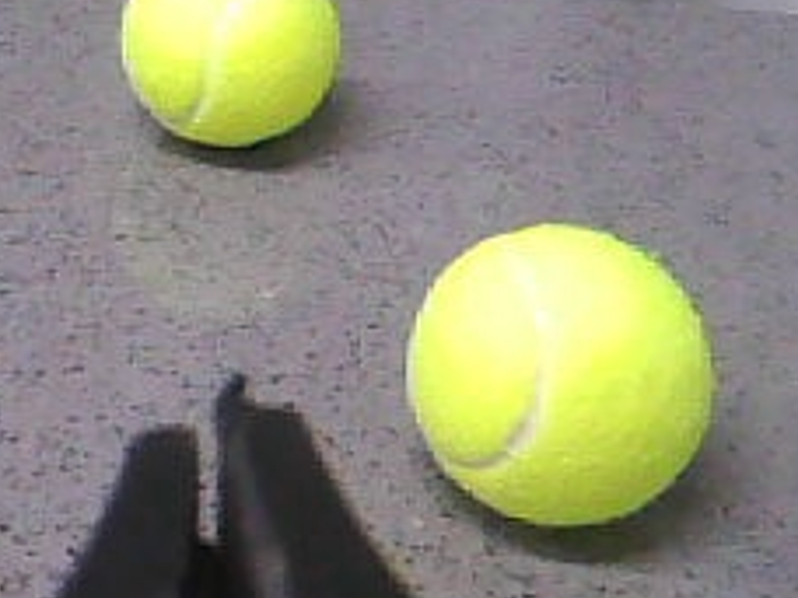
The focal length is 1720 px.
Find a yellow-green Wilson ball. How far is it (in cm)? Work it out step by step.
Position in the image: (561, 361)
Edge pixels: (407, 375), (712, 375)
Span in the image = 712 - 407 = 305 px
Actual span: about 6.6 cm
Depth = focal length * actual span / span in the image = 1720 * 6.6 / 305 = 37.2 cm
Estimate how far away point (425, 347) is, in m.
0.390
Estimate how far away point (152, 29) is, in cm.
52.5
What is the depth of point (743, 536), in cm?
39.5
